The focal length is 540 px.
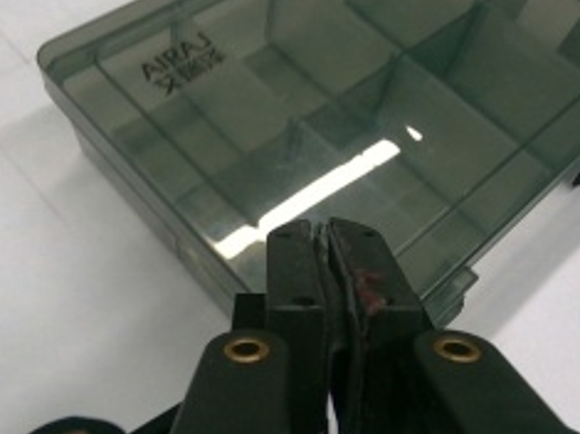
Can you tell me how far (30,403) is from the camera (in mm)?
154

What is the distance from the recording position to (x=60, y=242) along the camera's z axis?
181mm

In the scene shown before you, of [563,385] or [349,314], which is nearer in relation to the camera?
[349,314]

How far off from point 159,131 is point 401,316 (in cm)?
10.2

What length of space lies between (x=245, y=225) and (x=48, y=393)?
0.08m

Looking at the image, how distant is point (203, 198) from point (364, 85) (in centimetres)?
7.2

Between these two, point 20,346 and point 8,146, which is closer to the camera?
point 20,346

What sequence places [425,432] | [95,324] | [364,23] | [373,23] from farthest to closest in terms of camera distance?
1. [373,23]
2. [364,23]
3. [95,324]
4. [425,432]

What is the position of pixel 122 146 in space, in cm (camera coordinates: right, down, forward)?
(-4.7, -2.0, 15.0)

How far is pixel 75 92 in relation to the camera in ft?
0.52

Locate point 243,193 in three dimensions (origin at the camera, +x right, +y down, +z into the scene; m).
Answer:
(-0.013, -0.007, 0.151)

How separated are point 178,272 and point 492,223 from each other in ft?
0.33

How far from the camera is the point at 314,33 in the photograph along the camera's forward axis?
0.21m

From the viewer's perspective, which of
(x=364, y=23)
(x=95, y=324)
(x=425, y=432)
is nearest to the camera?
(x=425, y=432)

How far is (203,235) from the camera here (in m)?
0.14

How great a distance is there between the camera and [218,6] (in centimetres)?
19.8

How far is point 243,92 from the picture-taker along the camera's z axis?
0.17m

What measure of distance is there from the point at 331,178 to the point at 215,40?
60mm

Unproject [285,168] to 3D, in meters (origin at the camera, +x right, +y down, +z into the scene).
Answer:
(-0.002, -0.014, 0.158)

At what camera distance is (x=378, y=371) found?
0.08 meters

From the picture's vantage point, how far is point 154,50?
0.17 metres

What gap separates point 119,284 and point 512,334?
135mm

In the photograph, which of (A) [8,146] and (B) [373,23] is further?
(B) [373,23]
